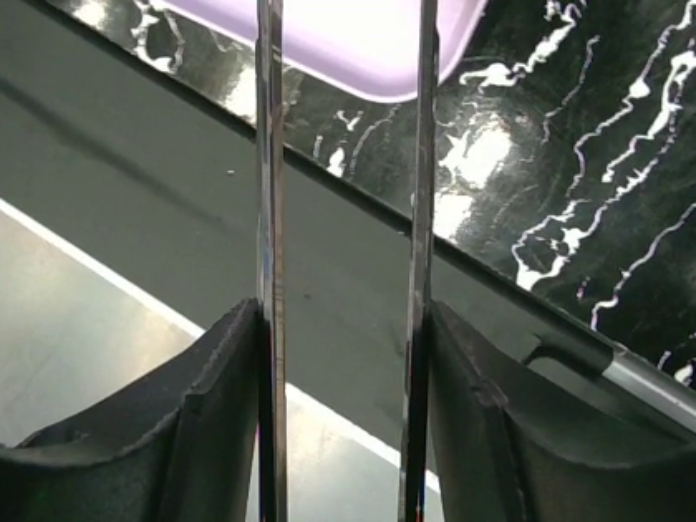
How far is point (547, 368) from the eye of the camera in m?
0.31

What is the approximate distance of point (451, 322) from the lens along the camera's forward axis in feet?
0.42

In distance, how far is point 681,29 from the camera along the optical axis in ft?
0.79

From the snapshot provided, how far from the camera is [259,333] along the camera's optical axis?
140 mm

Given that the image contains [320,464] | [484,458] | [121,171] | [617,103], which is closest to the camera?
[484,458]

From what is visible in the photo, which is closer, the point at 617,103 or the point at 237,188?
the point at 617,103

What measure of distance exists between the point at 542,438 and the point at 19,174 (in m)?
0.37

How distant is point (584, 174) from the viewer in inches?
10.93

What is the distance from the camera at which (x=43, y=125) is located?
0.35 metres

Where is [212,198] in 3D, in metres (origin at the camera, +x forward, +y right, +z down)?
(0.339, -0.071, -0.033)

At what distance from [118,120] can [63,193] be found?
0.207 feet

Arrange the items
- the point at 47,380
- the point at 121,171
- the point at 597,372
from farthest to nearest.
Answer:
the point at 47,380 > the point at 121,171 > the point at 597,372

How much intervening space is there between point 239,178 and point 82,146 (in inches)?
3.72

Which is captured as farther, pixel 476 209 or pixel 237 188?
pixel 237 188

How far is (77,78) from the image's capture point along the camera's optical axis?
33.4cm

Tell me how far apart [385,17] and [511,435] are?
0.23 m

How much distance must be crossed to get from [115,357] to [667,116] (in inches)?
13.28

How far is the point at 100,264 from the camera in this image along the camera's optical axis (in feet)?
1.25

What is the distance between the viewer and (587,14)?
25.0 centimetres

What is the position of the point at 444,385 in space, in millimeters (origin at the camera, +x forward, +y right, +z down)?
(115, 17, 22)

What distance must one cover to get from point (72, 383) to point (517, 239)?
30.9 cm

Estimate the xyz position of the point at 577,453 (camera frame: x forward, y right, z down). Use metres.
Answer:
(0.066, 0.023, 0.019)

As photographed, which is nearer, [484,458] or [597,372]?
[484,458]
